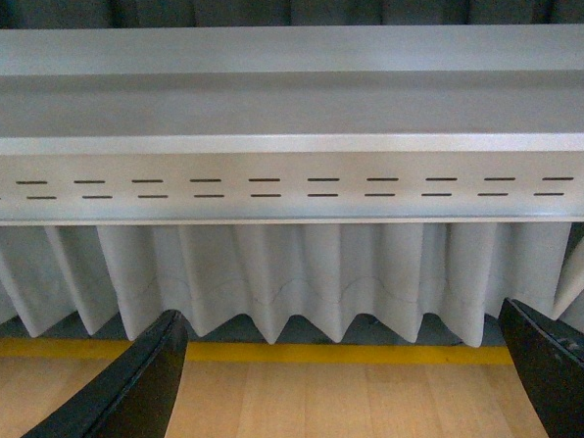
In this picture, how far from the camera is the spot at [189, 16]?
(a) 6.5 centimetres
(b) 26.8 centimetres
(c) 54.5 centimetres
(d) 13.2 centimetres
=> c
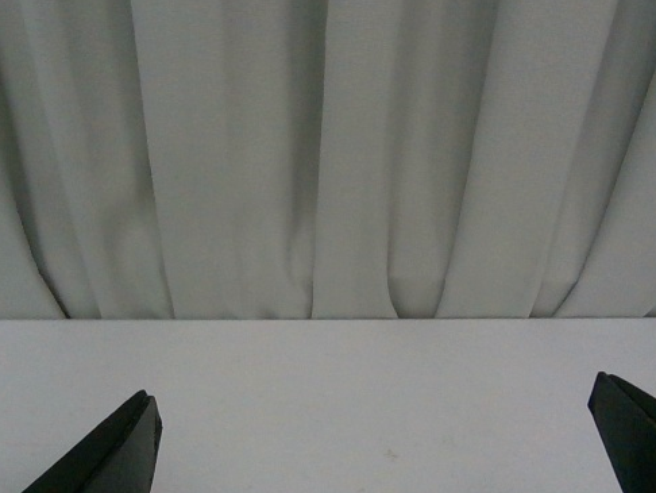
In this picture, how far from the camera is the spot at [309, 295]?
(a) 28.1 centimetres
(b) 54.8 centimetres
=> b
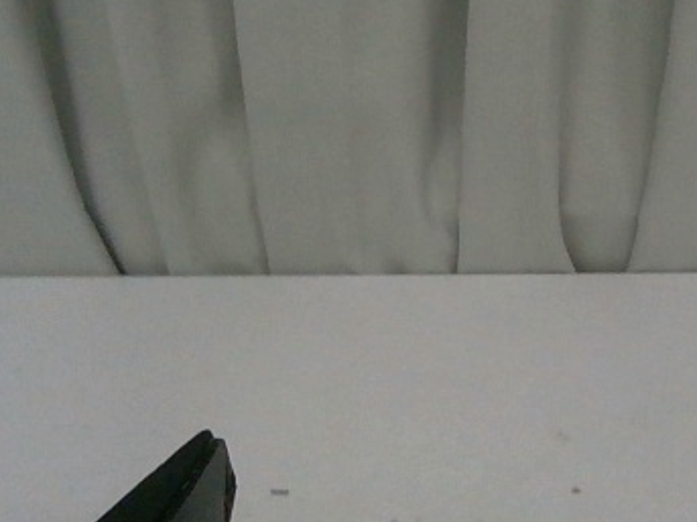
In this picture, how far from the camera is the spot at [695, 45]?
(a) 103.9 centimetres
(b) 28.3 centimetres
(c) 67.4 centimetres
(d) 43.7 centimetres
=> d
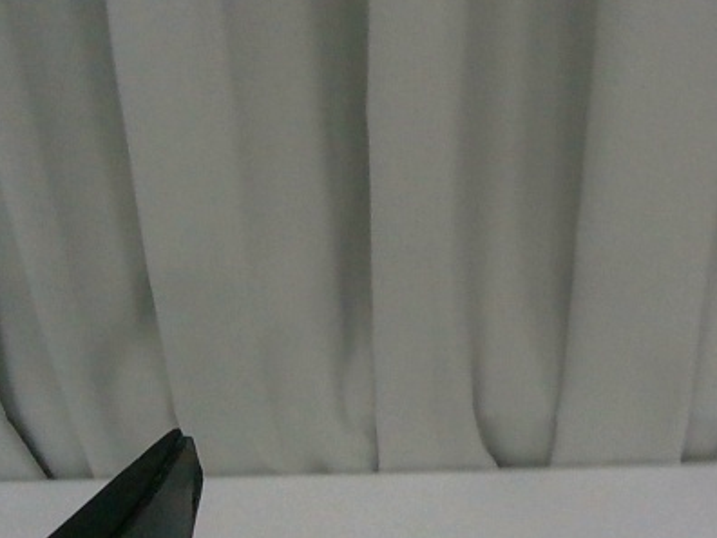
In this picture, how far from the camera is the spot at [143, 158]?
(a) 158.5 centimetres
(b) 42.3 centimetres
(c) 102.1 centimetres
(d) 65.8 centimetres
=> b
